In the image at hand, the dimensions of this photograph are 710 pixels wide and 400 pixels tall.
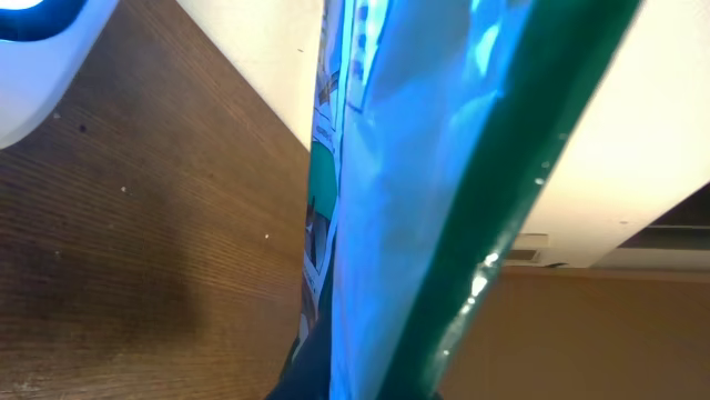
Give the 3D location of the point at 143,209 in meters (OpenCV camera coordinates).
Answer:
(-0.110, 0.006, 0.189)

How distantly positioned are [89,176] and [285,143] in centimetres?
18.5

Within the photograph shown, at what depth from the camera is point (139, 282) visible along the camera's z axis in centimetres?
18.5

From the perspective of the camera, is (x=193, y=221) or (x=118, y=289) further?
(x=193, y=221)

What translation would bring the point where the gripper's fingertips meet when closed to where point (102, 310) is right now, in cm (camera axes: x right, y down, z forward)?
(-11.6, 1.7, 7.2)

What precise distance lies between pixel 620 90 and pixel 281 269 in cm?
29.6

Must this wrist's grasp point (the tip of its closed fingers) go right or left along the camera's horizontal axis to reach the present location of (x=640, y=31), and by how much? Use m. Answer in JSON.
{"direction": "right", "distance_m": 0.167}

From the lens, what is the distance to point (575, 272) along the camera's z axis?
65.5cm

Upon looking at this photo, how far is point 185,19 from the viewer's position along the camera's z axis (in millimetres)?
219

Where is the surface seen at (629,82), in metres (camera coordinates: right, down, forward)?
(0.188, -0.078, 0.242)

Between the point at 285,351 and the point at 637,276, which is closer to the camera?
the point at 285,351

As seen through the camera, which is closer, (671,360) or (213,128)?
(213,128)

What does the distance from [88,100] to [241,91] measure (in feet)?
0.391

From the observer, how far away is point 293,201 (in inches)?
13.60

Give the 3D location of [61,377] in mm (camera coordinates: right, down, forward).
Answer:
(-122, 75, 149)

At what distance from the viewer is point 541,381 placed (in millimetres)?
612

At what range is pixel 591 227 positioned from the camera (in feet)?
1.562

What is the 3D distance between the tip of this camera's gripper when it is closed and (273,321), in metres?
0.234

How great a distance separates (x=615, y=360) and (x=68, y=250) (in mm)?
757

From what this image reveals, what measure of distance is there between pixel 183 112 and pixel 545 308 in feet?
2.212

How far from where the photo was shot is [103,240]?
0.550 ft

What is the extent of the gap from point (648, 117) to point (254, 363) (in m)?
0.358

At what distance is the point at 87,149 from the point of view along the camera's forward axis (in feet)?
0.529

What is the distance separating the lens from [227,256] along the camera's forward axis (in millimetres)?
253

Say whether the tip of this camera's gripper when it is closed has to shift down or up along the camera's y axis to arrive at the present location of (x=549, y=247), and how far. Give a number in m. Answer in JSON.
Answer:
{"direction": "down", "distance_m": 0.040}

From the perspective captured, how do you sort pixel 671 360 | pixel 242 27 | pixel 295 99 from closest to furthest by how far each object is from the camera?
pixel 242 27 → pixel 295 99 → pixel 671 360

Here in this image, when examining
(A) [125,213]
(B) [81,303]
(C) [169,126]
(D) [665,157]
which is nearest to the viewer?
(B) [81,303]
